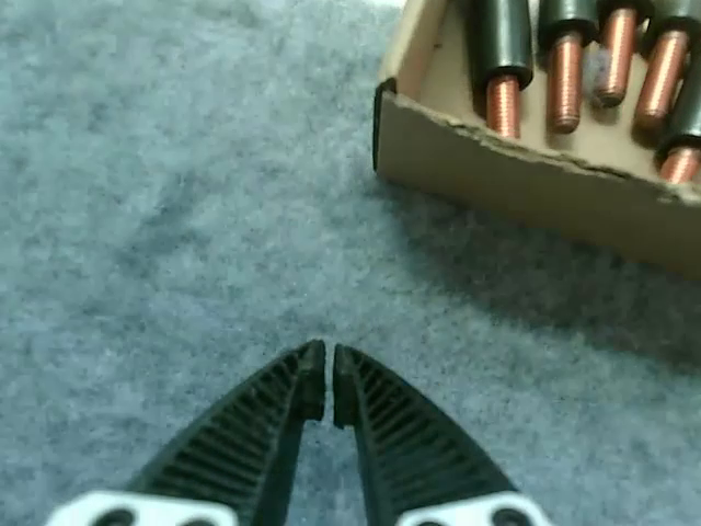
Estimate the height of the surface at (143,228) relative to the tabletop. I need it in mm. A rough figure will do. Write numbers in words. zero millimetres
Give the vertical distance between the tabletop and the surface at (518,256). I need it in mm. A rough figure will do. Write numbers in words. zero millimetres
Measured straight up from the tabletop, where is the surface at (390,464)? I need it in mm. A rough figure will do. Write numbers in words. fifty-five millimetres
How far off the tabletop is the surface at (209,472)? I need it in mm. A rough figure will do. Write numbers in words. fifty-eight millimetres
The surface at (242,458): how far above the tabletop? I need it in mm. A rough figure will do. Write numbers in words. fifty-five millimetres
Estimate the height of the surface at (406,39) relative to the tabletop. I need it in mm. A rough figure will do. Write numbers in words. fifty-two millimetres
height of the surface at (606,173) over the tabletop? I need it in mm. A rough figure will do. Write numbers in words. forty-nine millimetres
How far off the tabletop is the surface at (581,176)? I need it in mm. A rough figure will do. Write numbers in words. forty-six millimetres
